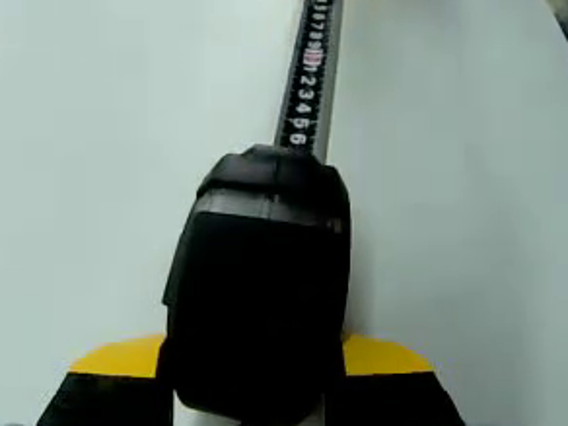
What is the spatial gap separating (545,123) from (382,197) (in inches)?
5.58

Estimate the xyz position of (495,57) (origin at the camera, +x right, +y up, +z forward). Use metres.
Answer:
(0.159, 0.109, 0.261)

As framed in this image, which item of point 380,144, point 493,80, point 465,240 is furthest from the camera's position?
point 493,80

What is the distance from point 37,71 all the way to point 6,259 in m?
0.14

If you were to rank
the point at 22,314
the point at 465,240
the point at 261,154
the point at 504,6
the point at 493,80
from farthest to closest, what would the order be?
the point at 504,6, the point at 493,80, the point at 465,240, the point at 22,314, the point at 261,154

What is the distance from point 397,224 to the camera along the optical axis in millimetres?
199

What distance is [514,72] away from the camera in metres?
0.26

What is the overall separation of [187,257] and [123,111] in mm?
163

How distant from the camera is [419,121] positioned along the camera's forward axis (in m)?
0.23

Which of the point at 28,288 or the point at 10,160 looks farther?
the point at 10,160

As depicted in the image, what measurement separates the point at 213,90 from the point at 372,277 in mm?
138

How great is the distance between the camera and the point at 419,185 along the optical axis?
20.9 cm

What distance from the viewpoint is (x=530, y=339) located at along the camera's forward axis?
174 millimetres

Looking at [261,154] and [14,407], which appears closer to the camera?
[261,154]

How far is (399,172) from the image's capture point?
0.21 meters

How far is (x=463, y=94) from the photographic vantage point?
0.793 ft

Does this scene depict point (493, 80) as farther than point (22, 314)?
Yes

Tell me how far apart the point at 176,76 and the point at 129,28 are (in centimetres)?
6.6

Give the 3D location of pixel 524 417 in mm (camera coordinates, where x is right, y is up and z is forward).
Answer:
(115, -104, 157)

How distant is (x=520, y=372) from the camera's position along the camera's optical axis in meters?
0.17

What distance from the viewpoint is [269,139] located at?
21.7cm

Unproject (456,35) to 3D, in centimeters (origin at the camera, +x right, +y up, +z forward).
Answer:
(13.2, 12.8, 26.9)

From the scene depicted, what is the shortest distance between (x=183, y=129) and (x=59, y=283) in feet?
0.35
